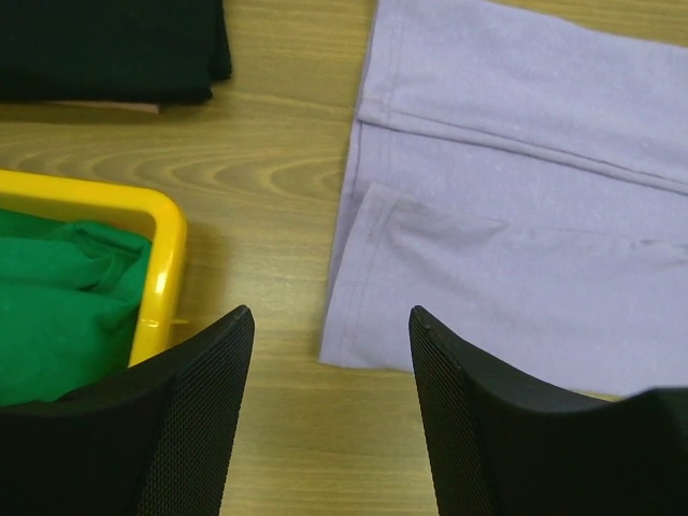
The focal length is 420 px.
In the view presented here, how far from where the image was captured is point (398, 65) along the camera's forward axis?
0.288 meters

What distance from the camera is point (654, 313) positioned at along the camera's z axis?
27.3 cm

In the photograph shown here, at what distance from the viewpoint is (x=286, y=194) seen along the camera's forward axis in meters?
0.271

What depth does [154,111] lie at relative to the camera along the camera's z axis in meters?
0.265

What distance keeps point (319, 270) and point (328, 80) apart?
130mm

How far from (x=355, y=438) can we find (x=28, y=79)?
0.902ft

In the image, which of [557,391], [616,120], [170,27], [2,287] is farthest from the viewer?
[616,120]

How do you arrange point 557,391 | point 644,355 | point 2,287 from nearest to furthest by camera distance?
point 557,391 → point 2,287 → point 644,355

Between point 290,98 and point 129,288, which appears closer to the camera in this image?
point 129,288

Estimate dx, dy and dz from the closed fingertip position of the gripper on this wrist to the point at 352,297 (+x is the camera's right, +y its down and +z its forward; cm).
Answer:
(1.0, 0.2, 11.2)

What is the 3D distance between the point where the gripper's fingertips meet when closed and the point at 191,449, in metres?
0.068

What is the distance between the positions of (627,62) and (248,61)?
0.886ft

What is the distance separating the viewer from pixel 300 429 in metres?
0.251

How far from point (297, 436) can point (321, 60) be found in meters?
0.245

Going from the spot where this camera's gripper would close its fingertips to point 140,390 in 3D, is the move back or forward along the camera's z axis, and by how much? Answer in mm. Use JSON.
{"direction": "back", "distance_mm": 73}

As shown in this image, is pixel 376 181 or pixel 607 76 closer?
pixel 376 181

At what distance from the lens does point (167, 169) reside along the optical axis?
0.268m

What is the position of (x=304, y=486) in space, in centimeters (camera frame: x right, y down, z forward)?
(-2.5, 13.2, 24.7)

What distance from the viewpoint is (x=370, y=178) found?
275 millimetres

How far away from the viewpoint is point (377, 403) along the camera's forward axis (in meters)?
0.256

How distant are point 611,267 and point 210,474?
0.276m

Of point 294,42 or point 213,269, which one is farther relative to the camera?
point 294,42

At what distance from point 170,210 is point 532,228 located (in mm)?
221

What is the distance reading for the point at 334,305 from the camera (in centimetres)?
25.9

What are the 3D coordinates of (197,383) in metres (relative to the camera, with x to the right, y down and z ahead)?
(-0.033, 0.027, 0.093)

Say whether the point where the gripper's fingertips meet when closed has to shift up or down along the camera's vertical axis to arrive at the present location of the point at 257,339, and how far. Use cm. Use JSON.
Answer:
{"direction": "down", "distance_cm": 2.8}

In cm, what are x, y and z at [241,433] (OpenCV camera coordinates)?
(-6.3, 10.1, 24.9)
